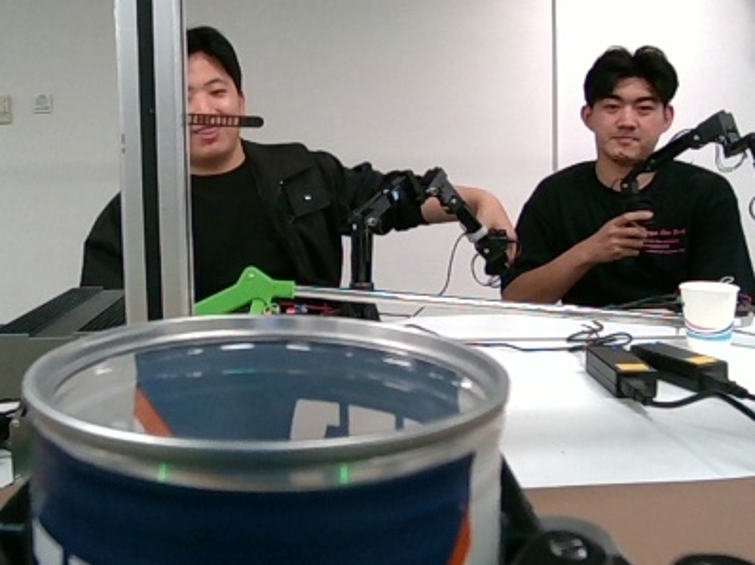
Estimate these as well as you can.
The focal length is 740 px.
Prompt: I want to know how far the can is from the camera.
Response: roughly 9 centimeters

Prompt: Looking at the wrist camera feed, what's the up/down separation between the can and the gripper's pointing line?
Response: 4 centimeters up

